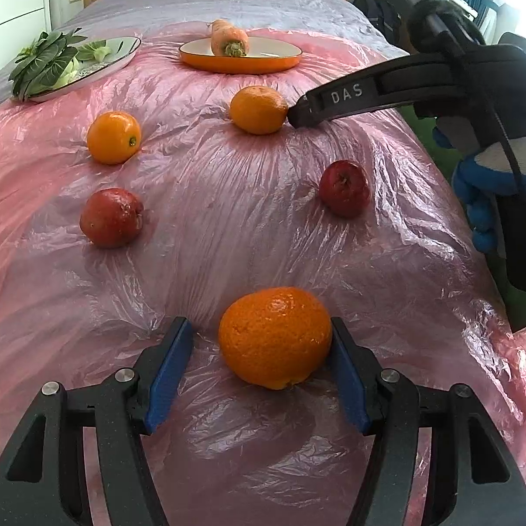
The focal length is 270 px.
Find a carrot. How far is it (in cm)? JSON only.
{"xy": [228, 40], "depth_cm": 24.4}
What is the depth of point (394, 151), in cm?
18.5
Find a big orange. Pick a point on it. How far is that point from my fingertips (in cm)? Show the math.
Where the fingertips would meet: pixel (255, 323), depth ≈ 13.1 cm
Big orange: pixel (274, 336), depth ≈ 8.8 cm
Ahead = object depth - fingertip depth = 8.8 - 13.1 = -4.3 cm
Right of the fingertips ≈ 0.7 cm
Down from the fingertips ≈ -0.7 cm
Straight-line distance = √(ahead² + right² + down²) = √((-4.3)² + 0.7² + (-0.7)²) = 4.4 cm
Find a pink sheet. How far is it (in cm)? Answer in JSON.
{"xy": [49, 312], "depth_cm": 9.4}
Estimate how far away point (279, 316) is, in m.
0.091
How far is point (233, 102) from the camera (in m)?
0.175
